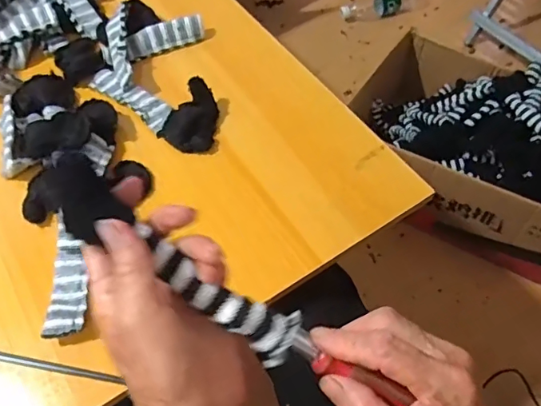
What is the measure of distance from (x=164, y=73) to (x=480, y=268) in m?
0.717

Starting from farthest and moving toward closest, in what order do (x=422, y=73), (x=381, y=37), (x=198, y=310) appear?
(x=381, y=37) > (x=422, y=73) > (x=198, y=310)

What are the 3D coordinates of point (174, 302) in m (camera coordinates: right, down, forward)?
(-0.056, 0.058, 0.286)

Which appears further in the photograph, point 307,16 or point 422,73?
point 307,16

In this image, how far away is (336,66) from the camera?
1328 mm

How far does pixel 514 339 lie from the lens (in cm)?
94.6

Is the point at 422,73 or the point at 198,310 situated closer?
the point at 198,310

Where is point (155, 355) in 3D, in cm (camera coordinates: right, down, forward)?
(-5.8, 7.7, 24.9)

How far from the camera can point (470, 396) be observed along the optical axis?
260 mm

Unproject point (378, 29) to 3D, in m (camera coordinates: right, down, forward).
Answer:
(0.301, -0.485, 1.378)

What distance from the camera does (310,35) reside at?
1.395 metres

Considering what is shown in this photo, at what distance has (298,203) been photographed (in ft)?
1.607

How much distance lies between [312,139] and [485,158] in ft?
1.670

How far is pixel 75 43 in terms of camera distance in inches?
24.67

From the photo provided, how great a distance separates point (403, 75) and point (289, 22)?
469 millimetres

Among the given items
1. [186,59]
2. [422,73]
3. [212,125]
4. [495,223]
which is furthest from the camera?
[422,73]

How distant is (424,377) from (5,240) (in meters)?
0.408

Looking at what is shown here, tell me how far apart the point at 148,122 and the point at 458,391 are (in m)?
0.417

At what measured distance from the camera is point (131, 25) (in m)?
0.620

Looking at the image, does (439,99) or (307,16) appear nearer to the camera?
(439,99)

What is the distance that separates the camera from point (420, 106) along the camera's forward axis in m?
1.014

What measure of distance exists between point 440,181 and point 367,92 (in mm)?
265

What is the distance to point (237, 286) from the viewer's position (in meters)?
0.438
